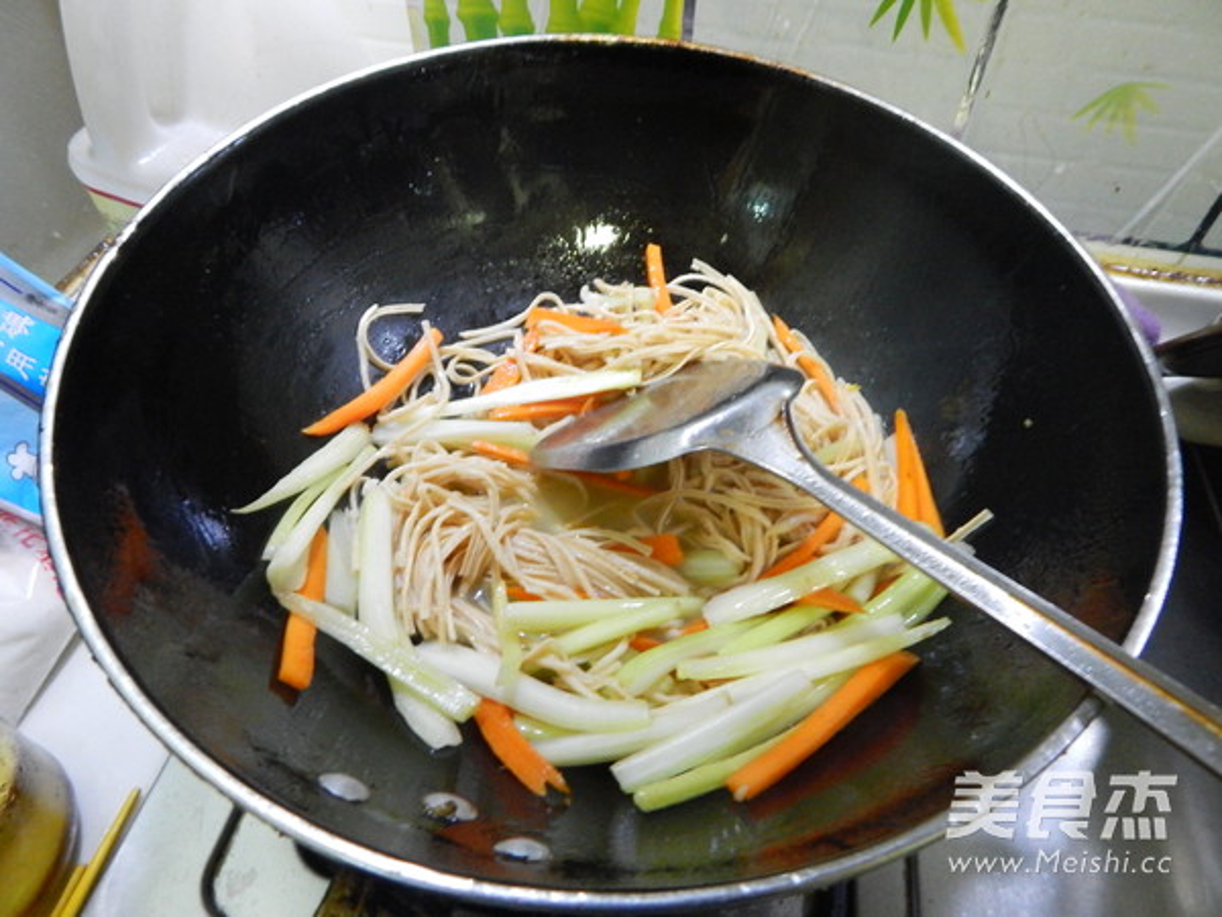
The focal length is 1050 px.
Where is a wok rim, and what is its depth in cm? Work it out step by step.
Pixel: (520, 891)
Opposite edges: (56, 565), (1180, 524)
Size in pixels = sqrt((1180 - 56)^2 + (565 - 524)^2) = 1125 px
Real size: about 26.9 cm
Distance = focal length * real size / size in pixels = 1050 * 26.9 / 1125 = 25.1 cm
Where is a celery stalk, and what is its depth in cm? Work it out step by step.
Pixel: (791, 651)
Opposite edges: (681, 677), (903, 622)
Size in pixels = sqrt((903 - 681)^2 + (677 - 622)^2) = 229 px
Real size: about 7.4 cm
Distance = focal length * real size / size in pixels = 1050 * 7.4 / 229 = 33.9 cm
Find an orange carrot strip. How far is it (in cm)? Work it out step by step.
Pixel: (819, 726)
Opposite edges: (734, 795), (909, 653)
Size in pixels = sqrt((909 - 734)^2 + (795 - 653)^2) = 225 px
Real size: about 6.8 cm
Distance = focal length * real size / size in pixels = 1050 * 6.8 / 225 = 31.7 cm
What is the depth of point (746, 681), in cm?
33.5
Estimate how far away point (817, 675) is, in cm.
33.1
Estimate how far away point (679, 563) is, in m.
0.381
